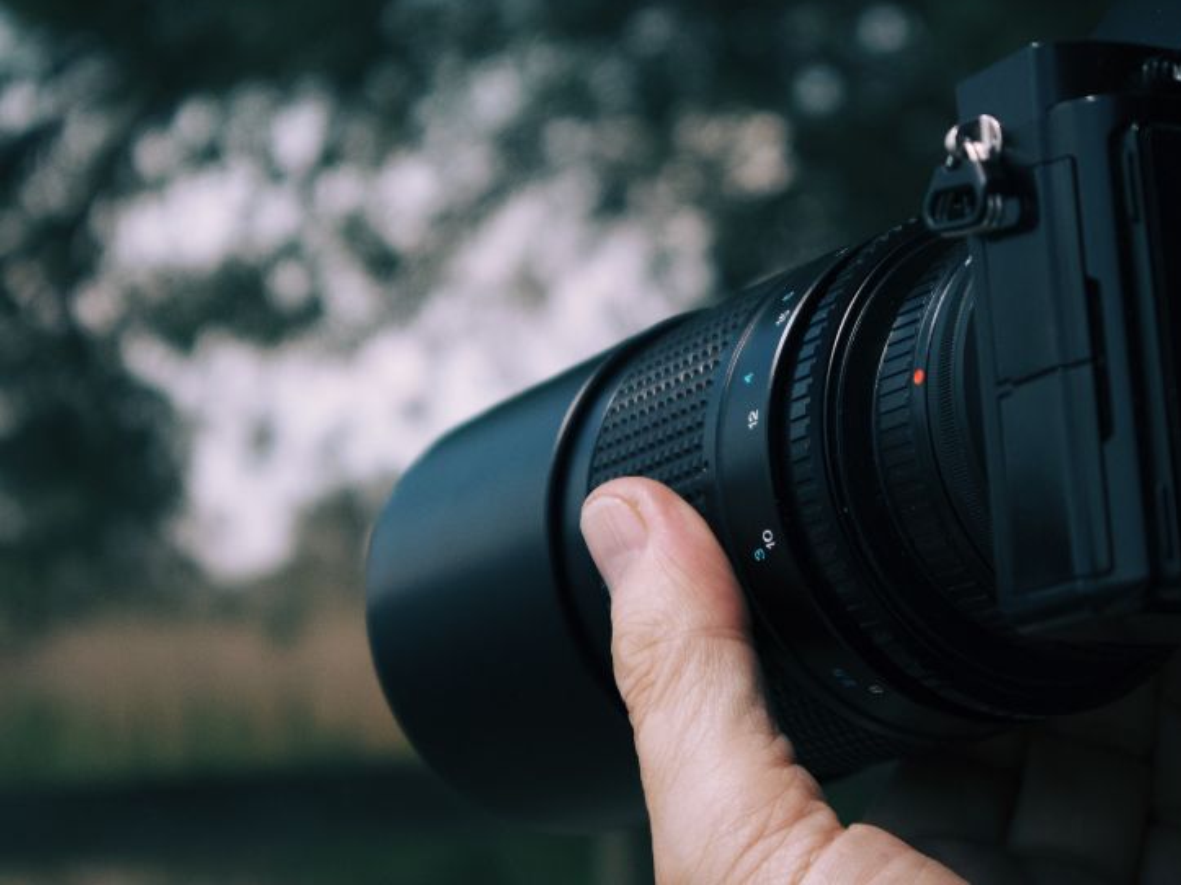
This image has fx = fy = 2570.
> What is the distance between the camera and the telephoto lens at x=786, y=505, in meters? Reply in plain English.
From the lens, the telephoto lens at x=786, y=505 is about 0.375 m away.
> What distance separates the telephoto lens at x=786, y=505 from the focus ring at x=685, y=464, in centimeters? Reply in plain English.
Going straight from the telephoto lens at x=786, y=505 to the focus ring at x=685, y=464 covers 2.3 cm.
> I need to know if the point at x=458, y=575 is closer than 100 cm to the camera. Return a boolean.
true
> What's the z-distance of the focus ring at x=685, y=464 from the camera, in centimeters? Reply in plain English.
The depth of the focus ring at x=685, y=464 is 39.2 cm.
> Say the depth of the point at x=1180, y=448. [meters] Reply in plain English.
The point at x=1180, y=448 sits 0.312 m from the camera.
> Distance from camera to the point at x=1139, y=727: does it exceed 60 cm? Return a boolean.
false
